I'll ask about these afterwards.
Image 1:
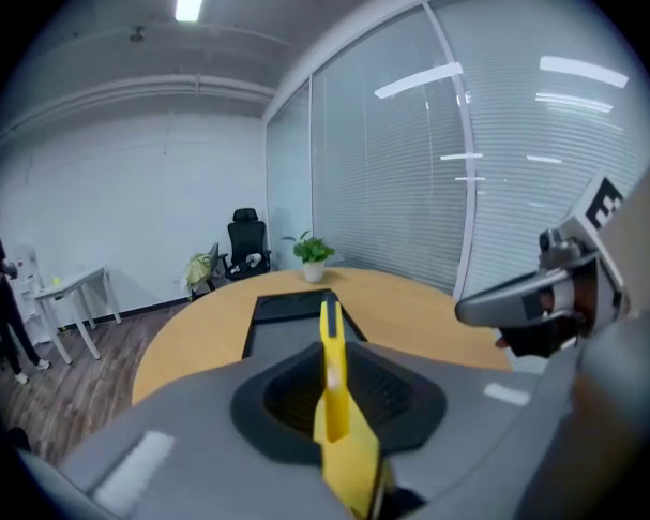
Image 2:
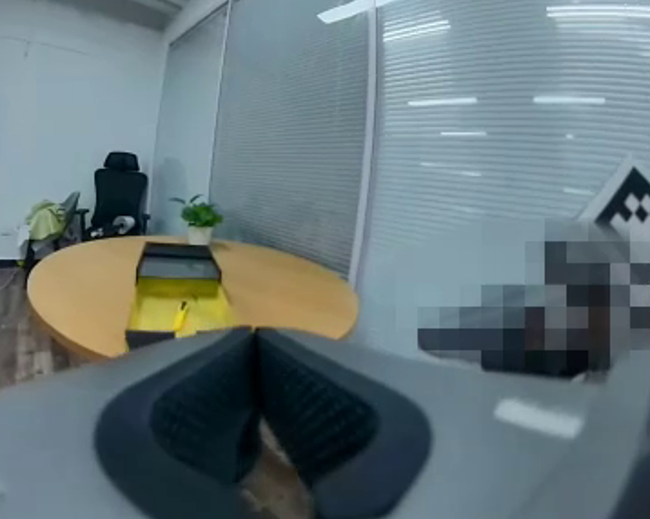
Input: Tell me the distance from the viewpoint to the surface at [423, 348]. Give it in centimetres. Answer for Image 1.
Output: approx. 30.5 centimetres
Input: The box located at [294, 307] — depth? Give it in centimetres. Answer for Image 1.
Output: approx. 36.1 centimetres
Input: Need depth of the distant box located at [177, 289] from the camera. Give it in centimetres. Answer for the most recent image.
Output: approx. 59.7 centimetres
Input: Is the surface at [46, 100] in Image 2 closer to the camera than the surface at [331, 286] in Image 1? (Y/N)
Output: N
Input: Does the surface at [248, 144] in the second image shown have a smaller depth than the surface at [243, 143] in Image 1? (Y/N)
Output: Y
